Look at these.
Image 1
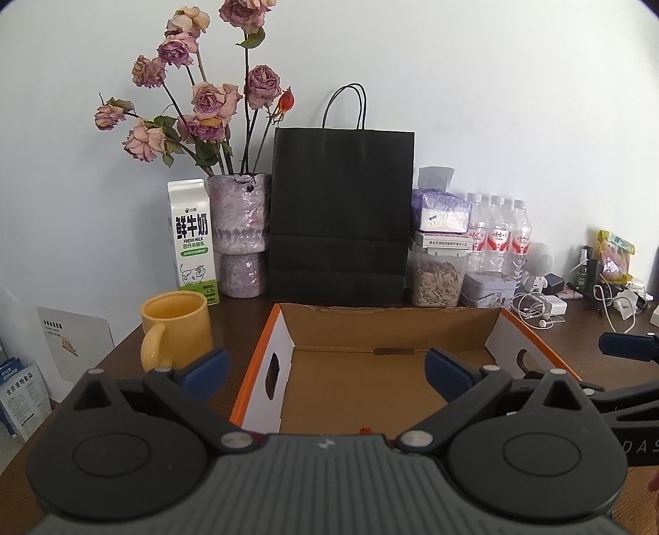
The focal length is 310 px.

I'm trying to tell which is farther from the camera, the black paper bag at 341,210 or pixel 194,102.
black paper bag at 341,210

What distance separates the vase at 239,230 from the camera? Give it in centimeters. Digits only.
53.7

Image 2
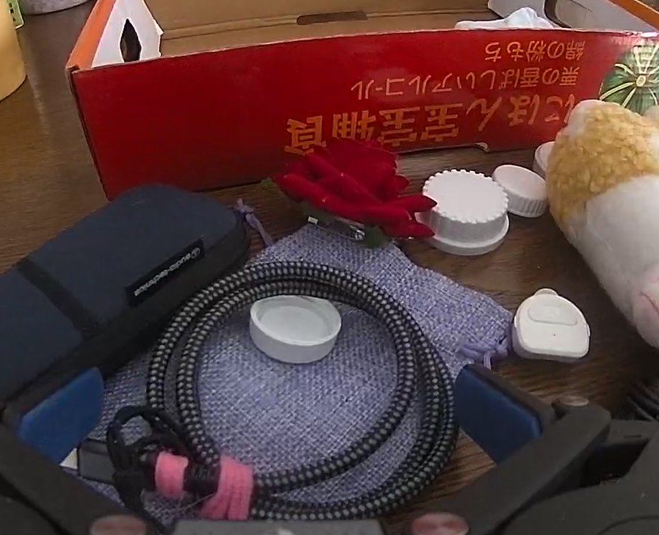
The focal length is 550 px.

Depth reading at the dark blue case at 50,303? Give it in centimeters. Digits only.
15.6

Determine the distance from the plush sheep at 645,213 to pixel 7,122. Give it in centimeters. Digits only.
36.7

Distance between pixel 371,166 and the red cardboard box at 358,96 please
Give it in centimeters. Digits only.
4.4

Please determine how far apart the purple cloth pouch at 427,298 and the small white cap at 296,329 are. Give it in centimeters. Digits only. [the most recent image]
5.0

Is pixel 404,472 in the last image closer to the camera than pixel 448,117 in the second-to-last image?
Yes

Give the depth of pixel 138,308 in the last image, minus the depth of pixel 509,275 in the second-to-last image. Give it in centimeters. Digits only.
-46.4

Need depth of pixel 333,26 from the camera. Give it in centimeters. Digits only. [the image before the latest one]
50.8

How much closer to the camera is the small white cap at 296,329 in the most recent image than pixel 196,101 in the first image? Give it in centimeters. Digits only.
21.5

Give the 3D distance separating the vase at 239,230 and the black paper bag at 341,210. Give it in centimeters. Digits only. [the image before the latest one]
18.9

